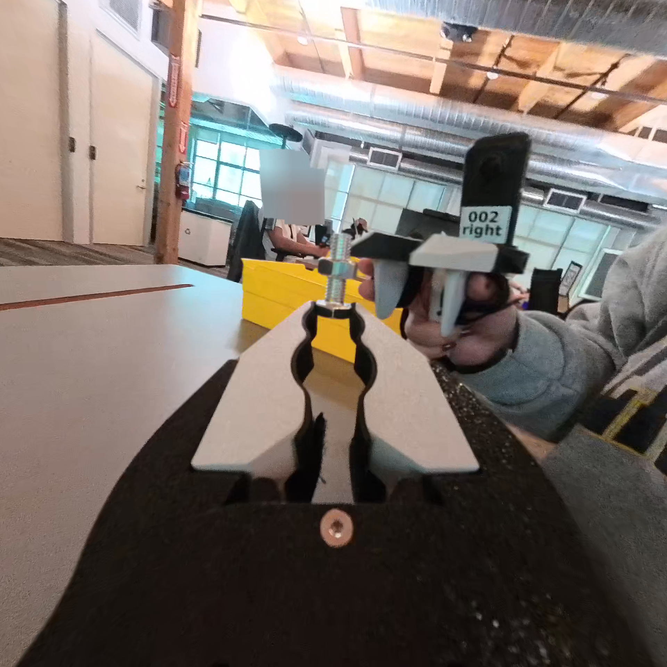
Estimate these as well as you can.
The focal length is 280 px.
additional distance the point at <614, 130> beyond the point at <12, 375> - 3.59 meters.
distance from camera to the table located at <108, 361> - 0.28 meters.
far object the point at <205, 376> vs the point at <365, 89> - The point at <365, 89>.
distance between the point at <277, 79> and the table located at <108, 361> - 5.43 meters.
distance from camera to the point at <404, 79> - 4.26 meters.
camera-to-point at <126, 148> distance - 3.92 meters.
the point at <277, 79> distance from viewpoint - 4.13 meters.
